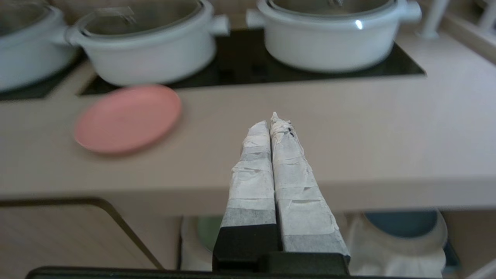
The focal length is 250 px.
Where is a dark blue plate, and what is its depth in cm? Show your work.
Position in the image: (400, 222)
Opposite edges: (374, 225), (436, 223)
Apparent size = √((436 − 374)² + (225 − 223)²) = 62 px
Real size ≈ 15.9 cm
Distance = focal length × real size / apparent size = 250 × 15.9 / 62 = 64.1 cm
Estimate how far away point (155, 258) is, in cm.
56.3
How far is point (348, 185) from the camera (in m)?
0.335
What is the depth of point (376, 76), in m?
0.514
